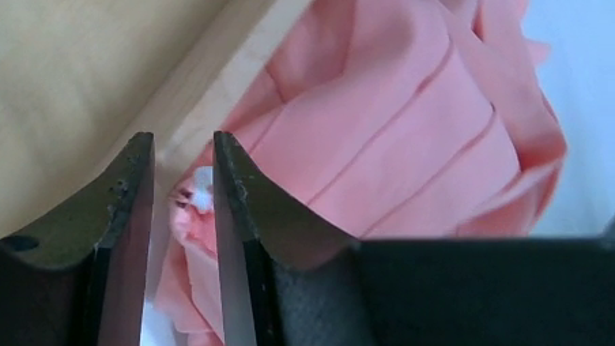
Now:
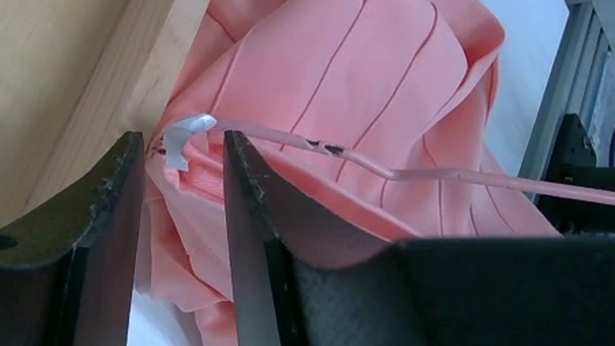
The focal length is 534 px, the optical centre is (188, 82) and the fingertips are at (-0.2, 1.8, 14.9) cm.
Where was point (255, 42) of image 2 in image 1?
[299, 108]
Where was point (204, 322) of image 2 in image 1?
[194, 344]
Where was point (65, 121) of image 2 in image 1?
[115, 141]
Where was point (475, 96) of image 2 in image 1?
[525, 199]
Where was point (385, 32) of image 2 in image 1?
[431, 125]
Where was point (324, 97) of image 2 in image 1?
[355, 173]
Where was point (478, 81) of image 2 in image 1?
[529, 186]
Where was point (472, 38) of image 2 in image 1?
[531, 145]
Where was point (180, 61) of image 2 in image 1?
[222, 116]
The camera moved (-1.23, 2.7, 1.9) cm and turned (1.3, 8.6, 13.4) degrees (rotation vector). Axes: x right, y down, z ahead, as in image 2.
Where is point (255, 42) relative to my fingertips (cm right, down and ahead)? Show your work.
In image 1: (299, 108)
Lens distortion: small
With the camera's turn undone = (299, 108) rotated by (-1.3, -8.6, -13.4) degrees = (222, 103)
Disparity in y = 103 - 42 = 61 px
Pixels from centre = 103 - 82 = 21 px
Depth = (focal length * move down - pixels from centre * move ahead) / disparity = (534 * 2.7 - 21 * 1.9) / 61 = (1441.8 - 39.9) / 61 = 1401.9 / 61 = 23.0 cm
Right of the camera = (x - centre x) * depth / focal length = (255 - 188) * 23.0 / 534 = 2.9 cm
Down from the camera = (y - centre y) * depth / focal length = (42 - 82) * 23.0 / 534 = -1.7 cm
Offset = (right, down, depth) - fingertips = (2.9, -1.7, 23.0) - (-0.2, 1.8, 14.9) = (3.1, -3.5, 8.1) cm
Between the fingers? no
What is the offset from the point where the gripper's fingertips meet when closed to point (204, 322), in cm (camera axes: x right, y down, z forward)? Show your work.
In image 1: (194, 344)
Lens distortion: small
With the camera's turn undone = (194, 344) rotated by (-1.3, -8.6, -13.4) degrees = (177, 360)
Disparity in y = 360 - 322 = 38 px
Pixels from centre = 360 - 82 = 278 px
Depth = (focal length * move down - pixels from centre * move ahead) / disparity = (534 * 2.7 - 278 * 1.9) / 38 = (1441.8 - 528.2) / 38 = 913.6 / 38 = 24.0 cm
Right of the camera = (x - centre x) * depth / focal length = (204 - 188) * 24.0 / 534 = 0.7 cm
Down from the camera = (y - centre y) * depth / focal length = (322 - 82) * 24.0 / 534 = 10.8 cm
Offset = (right, down, depth) - fingertips = (0.7, 10.8, 24.0) - (-0.2, 1.8, 14.9) = (0.9, 9.0, 9.1) cm
Between the fingers? no
